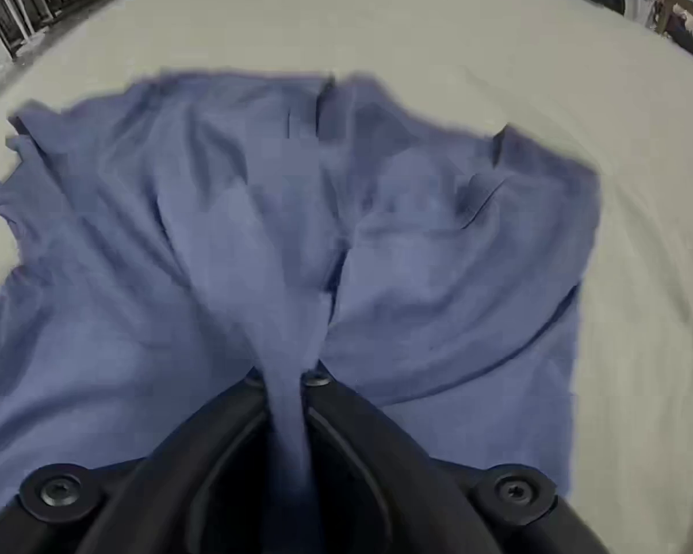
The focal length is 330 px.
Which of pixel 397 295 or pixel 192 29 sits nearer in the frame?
pixel 397 295

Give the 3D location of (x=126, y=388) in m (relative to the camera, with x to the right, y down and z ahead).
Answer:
(-0.113, 0.067, 0.145)

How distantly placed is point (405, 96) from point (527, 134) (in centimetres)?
10.1

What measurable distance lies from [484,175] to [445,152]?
0.102 feet

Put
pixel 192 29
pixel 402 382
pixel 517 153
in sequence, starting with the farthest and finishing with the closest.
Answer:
1. pixel 192 29
2. pixel 517 153
3. pixel 402 382

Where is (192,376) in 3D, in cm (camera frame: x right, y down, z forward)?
(-7.6, 5.5, 15.4)

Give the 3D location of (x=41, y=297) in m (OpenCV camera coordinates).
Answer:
(-0.191, 0.025, 0.148)

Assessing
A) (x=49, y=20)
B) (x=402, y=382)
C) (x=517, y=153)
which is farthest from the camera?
(x=49, y=20)

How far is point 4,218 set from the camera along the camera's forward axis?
156 millimetres

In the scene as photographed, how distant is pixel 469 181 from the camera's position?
7.96 inches

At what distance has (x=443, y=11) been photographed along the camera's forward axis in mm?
312

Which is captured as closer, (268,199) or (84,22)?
(268,199)

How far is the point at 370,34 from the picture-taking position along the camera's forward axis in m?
0.266

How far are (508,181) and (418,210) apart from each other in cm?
7.1

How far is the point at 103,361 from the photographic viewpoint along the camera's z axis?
147mm

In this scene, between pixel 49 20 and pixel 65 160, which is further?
pixel 49 20

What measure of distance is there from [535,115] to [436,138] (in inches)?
4.24

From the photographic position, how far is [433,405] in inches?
6.33

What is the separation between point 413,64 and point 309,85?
109 mm

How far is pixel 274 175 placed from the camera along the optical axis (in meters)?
0.186

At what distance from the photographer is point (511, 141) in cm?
20.6

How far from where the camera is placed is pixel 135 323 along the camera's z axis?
0.157 metres

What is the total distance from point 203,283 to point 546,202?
0.222 metres
